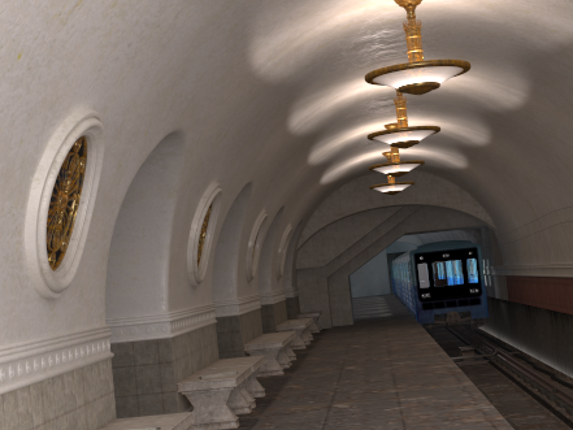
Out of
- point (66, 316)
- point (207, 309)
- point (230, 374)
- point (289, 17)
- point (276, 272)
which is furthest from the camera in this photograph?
point (276, 272)

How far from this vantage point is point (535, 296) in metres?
25.3

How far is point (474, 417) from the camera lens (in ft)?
34.9

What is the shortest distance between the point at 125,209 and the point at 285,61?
2.22m

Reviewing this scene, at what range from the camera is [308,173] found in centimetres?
2211

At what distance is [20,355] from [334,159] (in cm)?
1669

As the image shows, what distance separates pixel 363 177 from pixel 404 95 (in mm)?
12863

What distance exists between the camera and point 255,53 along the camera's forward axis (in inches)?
418

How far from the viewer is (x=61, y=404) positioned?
7480 millimetres

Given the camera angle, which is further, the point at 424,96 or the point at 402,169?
the point at 402,169

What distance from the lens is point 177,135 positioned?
10490 mm

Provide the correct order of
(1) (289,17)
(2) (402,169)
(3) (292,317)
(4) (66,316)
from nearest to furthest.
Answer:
(4) (66,316), (1) (289,17), (2) (402,169), (3) (292,317)

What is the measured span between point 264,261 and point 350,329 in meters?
6.83

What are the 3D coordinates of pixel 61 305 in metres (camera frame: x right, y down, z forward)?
(-1.50, 0.61, 7.69)

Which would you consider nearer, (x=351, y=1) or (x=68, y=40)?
(x=68, y=40)

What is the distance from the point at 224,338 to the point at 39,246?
10.9 metres

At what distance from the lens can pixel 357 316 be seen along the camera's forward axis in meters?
38.1

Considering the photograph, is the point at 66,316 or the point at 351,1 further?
the point at 351,1

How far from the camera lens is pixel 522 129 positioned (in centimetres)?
1753

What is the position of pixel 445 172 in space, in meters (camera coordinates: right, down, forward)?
(3.90, -1.06, 28.32)

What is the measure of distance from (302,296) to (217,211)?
59.7 feet

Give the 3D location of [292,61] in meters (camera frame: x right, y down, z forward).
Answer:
(0.07, -1.60, 12.03)

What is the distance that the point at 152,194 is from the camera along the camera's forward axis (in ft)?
37.3
